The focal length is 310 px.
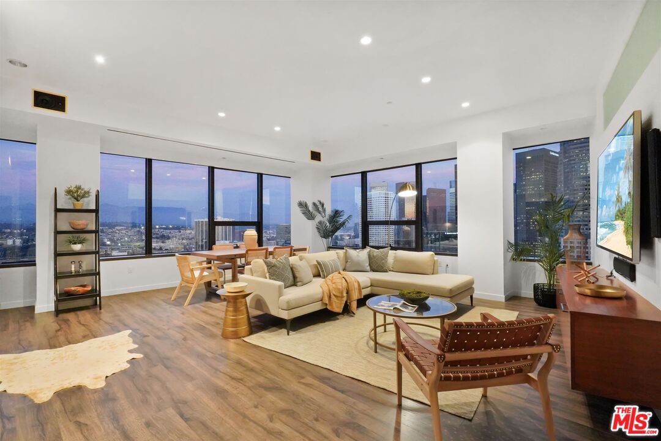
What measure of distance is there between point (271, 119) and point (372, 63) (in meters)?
2.57

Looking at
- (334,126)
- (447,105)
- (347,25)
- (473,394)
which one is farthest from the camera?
(334,126)

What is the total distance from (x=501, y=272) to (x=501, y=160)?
73.2 inches

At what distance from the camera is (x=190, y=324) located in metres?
4.08

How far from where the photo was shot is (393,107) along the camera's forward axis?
5176 mm

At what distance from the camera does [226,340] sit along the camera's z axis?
3.54 metres

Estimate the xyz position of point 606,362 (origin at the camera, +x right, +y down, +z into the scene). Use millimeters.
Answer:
(1665, 859, 1894)

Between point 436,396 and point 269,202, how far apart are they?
7.12 m

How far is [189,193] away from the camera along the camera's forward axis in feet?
22.7

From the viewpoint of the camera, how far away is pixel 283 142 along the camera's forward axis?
726 centimetres

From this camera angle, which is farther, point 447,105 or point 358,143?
point 358,143

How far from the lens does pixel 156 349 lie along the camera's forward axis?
3.28 metres

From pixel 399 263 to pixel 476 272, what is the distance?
55.3 inches

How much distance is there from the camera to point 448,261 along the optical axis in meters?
6.22

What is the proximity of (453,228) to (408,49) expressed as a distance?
3.97m

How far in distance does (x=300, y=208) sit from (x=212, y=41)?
5.49 metres

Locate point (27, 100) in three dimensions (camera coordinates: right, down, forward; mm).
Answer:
(-4126, -1636, 4266)

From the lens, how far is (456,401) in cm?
228

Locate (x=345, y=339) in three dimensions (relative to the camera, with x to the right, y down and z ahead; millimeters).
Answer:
(167, 1329, 3500)

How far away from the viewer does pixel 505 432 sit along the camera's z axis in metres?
1.94

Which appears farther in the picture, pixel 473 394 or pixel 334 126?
pixel 334 126

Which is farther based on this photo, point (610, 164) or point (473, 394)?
point (610, 164)

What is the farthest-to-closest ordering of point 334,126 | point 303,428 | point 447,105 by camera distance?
1. point 334,126
2. point 447,105
3. point 303,428
